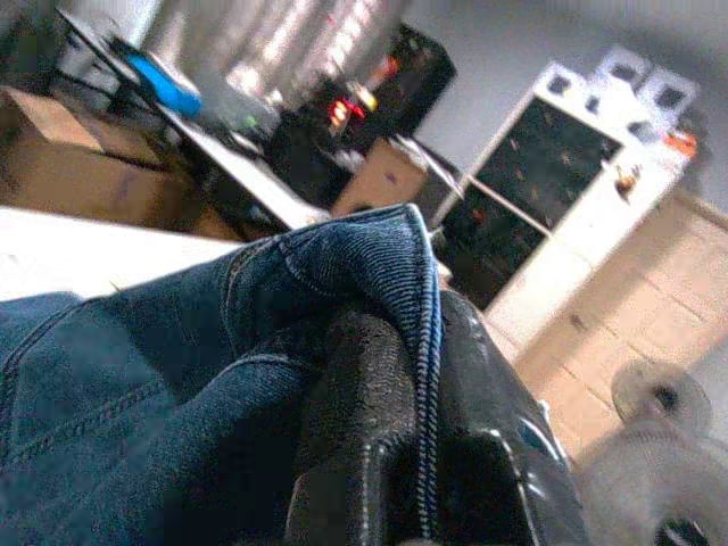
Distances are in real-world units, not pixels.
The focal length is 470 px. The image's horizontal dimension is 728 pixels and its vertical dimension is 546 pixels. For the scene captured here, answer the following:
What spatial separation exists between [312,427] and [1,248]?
0.61 metres

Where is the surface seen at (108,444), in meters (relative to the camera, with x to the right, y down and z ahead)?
(-0.073, 0.048, 0.131)

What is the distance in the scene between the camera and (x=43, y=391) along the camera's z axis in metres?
0.14

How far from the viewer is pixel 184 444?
8.9 cm

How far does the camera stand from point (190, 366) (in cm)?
12.8

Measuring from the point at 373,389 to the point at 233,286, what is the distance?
0.211 feet

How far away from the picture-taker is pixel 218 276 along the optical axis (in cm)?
12.1

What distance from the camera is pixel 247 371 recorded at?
9.3 centimetres

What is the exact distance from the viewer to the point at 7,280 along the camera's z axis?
0.45 metres

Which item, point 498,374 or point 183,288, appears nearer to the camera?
point 498,374

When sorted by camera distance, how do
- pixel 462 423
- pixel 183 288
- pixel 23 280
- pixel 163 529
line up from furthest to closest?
pixel 23 280 → pixel 183 288 → pixel 163 529 → pixel 462 423

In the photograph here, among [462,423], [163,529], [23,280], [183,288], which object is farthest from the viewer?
[23,280]

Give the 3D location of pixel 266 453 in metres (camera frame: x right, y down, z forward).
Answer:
(-0.019, 0.034, 0.088)

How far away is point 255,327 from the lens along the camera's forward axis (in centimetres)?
10.9

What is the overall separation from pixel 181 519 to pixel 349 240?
61mm

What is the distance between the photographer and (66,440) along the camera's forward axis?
133 millimetres

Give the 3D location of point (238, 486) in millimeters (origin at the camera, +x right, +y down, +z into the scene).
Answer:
(-25, 40, 88)

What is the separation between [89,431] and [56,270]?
1.639 ft

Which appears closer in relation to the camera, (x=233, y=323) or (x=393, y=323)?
(x=393, y=323)

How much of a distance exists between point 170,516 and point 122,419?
56 mm

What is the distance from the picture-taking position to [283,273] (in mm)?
103

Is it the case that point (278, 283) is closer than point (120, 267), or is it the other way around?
point (278, 283)

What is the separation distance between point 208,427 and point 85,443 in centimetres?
6.9
